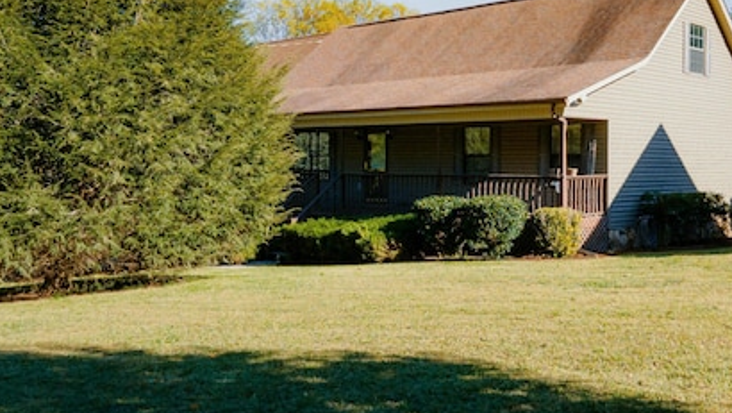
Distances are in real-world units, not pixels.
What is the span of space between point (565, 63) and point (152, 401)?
655 inches

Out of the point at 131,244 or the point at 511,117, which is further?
the point at 511,117

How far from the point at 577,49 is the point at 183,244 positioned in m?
12.0

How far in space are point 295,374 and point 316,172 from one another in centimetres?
1736

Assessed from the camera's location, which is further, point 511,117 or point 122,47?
point 511,117

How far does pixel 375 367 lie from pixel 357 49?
21.8m

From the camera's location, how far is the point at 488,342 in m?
7.75

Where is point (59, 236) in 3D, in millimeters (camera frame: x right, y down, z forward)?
(-4472, 436, 12643)

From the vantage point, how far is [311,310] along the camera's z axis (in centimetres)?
1033

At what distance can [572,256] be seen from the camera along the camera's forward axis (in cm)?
1719

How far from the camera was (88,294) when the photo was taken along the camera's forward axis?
13.9 meters

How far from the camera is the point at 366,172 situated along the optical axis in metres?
24.0

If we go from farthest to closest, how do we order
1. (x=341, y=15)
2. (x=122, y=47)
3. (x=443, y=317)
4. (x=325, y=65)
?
(x=341, y=15)
(x=325, y=65)
(x=122, y=47)
(x=443, y=317)

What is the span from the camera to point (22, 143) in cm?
1247

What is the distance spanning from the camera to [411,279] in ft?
43.5

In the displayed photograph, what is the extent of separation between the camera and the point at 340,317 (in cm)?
968

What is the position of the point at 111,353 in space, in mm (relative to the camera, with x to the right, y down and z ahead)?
(-2401, 1385, 8178)

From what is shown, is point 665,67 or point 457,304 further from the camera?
point 665,67

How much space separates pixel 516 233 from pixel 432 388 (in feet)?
35.7

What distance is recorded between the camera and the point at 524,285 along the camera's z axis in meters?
12.0

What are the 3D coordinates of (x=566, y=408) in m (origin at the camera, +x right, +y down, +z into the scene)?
(1.35, 1.35, 5.51)

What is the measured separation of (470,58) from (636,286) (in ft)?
42.9

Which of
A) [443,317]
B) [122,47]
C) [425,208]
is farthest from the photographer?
[425,208]
